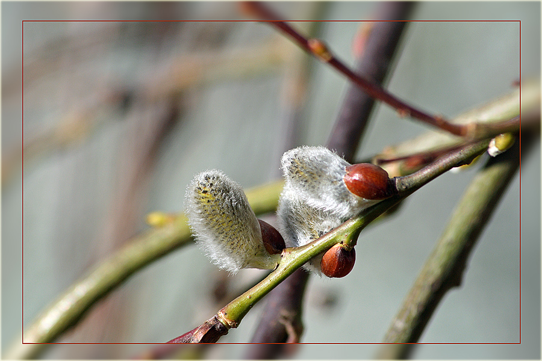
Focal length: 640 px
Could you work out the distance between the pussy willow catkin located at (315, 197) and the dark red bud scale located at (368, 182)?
1.0 centimeters
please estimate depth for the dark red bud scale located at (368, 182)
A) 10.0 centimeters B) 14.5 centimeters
A
